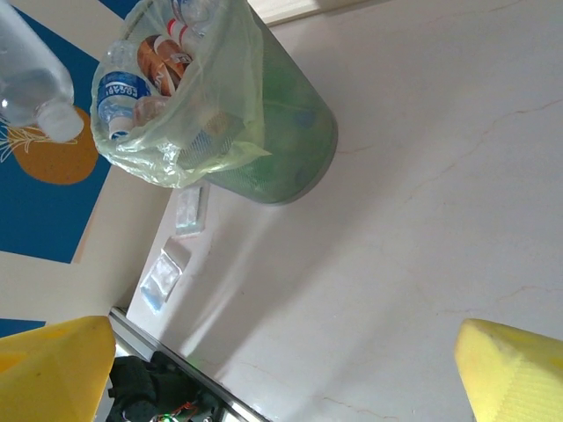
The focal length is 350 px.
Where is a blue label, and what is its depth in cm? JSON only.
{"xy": [126, 83], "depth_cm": 42.1}
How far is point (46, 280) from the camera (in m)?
0.691
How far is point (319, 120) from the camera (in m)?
0.523
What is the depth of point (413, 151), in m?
0.480
